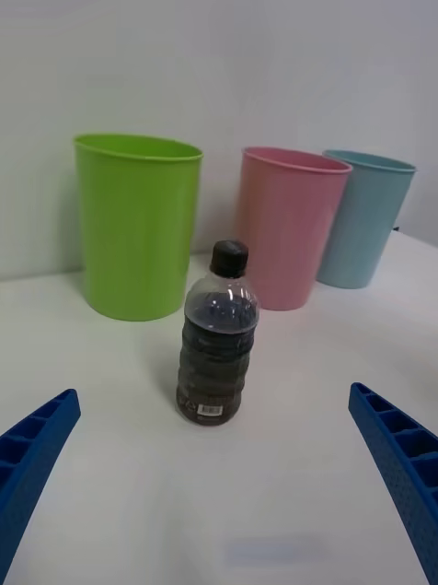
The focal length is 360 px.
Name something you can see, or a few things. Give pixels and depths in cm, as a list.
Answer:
- lime green bin (139, 224): 43.5 cm
- small PET bottle (216, 333): 30.7 cm
- light blue bin (364, 217): 60.8 cm
- pink bin (289, 226): 50.7 cm

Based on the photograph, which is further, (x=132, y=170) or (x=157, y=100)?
(x=157, y=100)

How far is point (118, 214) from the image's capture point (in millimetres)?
427

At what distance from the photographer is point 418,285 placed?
735mm

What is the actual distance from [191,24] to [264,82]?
6.17 inches

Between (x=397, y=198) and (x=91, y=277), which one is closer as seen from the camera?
(x=91, y=277)

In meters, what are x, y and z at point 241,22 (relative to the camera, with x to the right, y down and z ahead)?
(0.034, -0.411, 0.549)

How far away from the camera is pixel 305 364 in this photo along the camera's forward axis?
1.523ft

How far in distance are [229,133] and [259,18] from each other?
16.9 centimetres

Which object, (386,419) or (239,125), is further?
(239,125)

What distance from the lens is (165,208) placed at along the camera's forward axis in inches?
17.14

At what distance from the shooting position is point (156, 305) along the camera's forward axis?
1.648ft

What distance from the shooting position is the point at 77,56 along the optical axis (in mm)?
463

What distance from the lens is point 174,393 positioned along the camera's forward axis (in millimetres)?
394

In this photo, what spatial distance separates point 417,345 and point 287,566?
0.383 metres

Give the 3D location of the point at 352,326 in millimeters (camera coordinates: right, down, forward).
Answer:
(209, 53, 563)

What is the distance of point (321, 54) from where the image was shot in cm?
64.8

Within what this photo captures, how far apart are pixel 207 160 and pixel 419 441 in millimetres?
597
